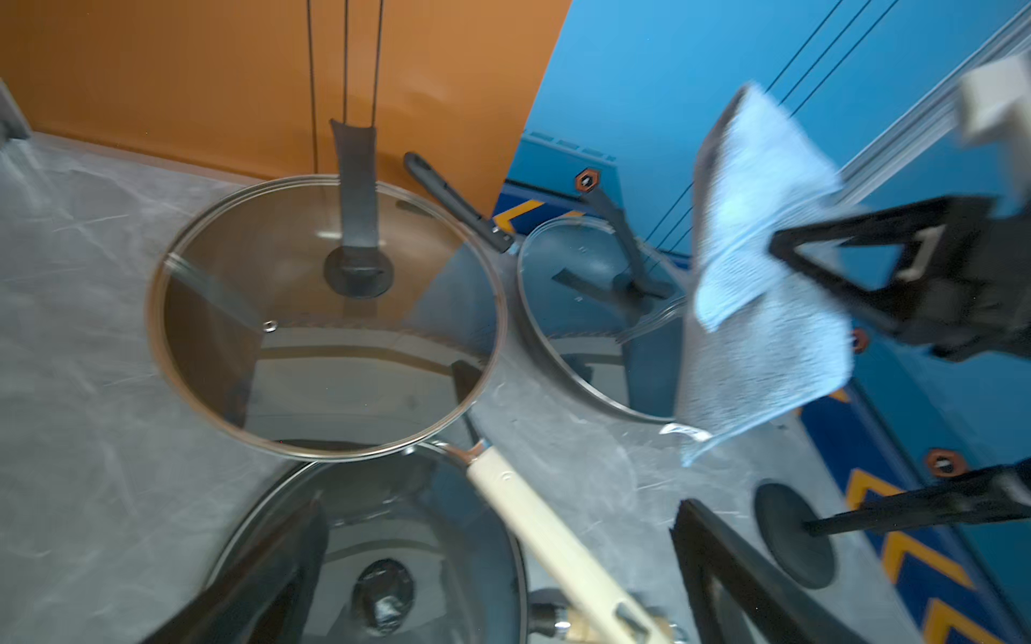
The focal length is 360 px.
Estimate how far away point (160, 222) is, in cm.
41.8
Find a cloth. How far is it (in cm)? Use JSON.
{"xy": [768, 331], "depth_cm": 23.0}
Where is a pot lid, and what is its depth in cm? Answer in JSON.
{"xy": [403, 497], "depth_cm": 34.7}
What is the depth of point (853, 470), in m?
0.604
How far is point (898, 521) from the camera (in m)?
0.393
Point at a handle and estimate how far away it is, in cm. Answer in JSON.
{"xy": [614, 611], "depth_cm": 24.6}
